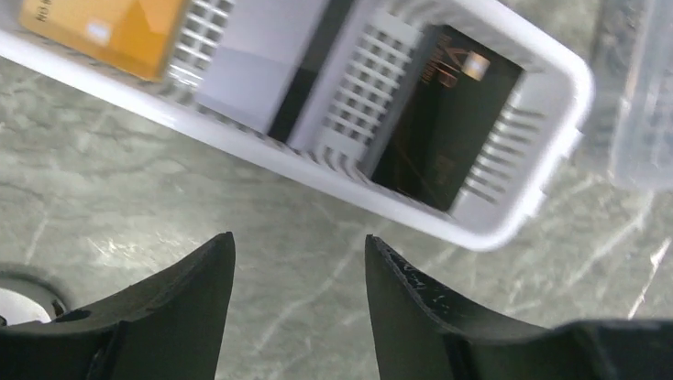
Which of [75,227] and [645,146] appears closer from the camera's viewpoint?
[75,227]

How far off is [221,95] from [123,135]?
61 millimetres

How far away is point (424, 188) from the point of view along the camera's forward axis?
0.216m

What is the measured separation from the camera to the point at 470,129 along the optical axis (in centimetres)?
21.4

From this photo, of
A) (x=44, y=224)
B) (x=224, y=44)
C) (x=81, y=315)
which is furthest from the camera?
(x=44, y=224)

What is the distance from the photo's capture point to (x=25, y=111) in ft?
0.601

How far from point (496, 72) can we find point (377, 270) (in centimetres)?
14.1

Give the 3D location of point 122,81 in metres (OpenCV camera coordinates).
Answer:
(-0.088, -0.045, 0.159)

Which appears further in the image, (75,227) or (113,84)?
(75,227)

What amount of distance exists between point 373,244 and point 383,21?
5.05 inches

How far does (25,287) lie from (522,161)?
27.3cm

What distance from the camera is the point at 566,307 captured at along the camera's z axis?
0.295 metres

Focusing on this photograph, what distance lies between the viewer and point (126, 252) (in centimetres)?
21.3

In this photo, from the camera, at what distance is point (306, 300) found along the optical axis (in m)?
0.246

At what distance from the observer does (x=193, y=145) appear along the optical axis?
205 millimetres

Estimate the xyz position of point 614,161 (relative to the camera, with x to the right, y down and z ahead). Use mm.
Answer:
(154, -16, 226)

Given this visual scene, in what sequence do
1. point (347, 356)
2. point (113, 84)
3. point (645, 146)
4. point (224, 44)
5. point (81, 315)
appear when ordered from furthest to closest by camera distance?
point (347, 356)
point (645, 146)
point (224, 44)
point (113, 84)
point (81, 315)

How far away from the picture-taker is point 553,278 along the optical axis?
0.284 metres

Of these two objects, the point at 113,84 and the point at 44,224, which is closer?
the point at 113,84

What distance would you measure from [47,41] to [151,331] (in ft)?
0.488

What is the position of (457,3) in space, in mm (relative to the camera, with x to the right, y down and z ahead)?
(53, -81, 175)

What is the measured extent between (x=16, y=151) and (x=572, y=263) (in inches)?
13.61

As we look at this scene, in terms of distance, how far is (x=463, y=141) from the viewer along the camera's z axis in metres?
0.215
